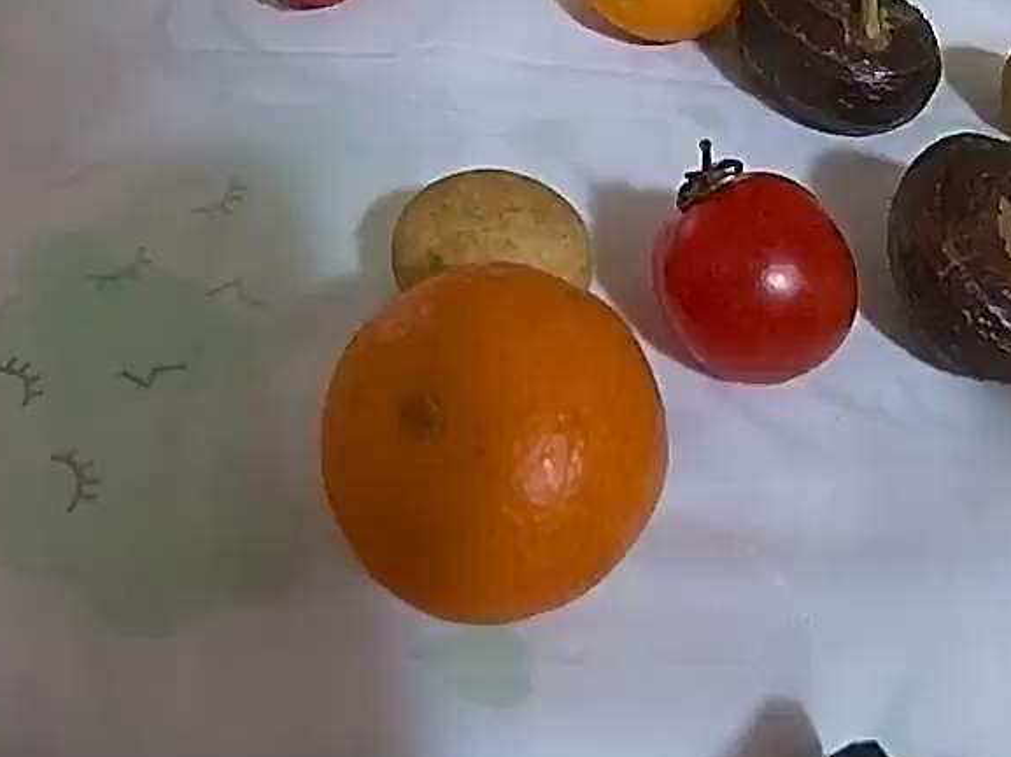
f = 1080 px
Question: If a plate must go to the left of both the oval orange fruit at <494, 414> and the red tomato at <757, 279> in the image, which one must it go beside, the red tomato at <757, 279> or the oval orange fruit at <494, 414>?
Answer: the oval orange fruit

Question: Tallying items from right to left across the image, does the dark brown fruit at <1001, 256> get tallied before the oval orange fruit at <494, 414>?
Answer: yes

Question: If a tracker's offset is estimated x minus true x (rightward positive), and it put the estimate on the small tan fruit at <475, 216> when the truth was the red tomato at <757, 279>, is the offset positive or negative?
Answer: negative

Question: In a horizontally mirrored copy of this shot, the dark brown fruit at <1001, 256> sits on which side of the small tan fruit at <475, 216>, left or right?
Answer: left

